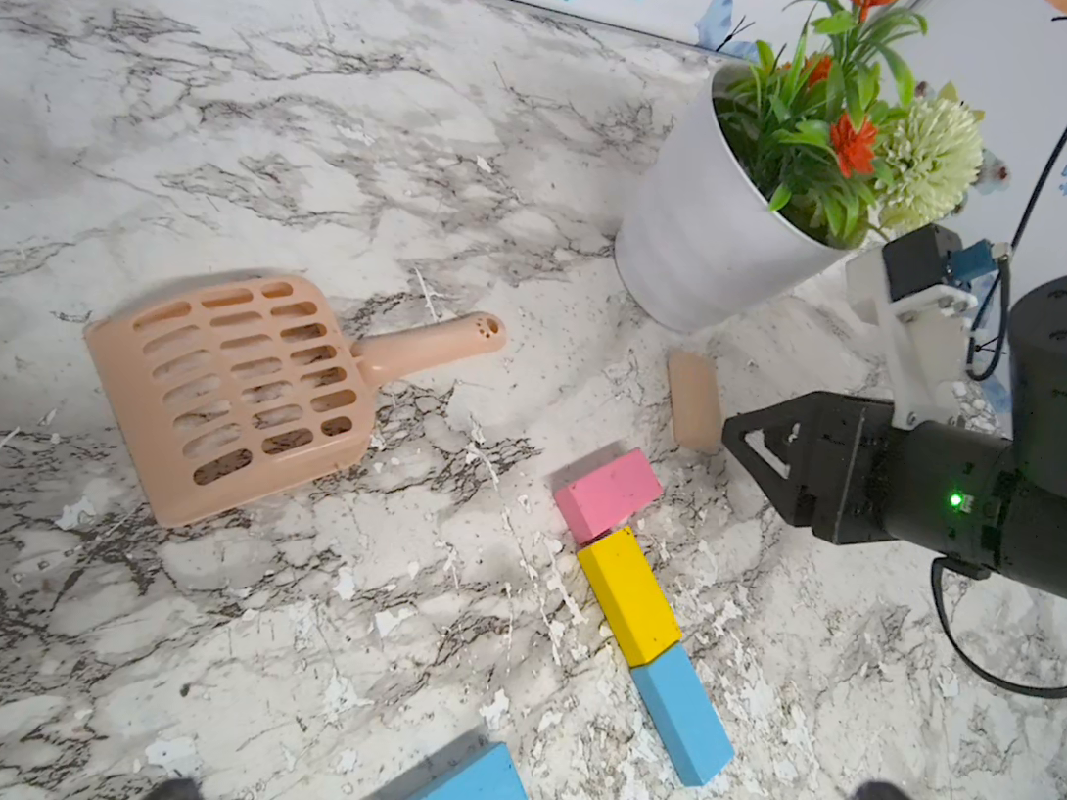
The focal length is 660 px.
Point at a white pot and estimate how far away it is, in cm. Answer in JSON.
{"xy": [711, 253], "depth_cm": 38.7}
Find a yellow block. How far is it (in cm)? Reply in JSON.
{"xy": [639, 615], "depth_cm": 33.2}
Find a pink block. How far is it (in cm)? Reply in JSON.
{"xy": [620, 489], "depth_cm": 35.9}
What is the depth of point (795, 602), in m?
0.41
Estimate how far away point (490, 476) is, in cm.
33.9
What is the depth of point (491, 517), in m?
0.33
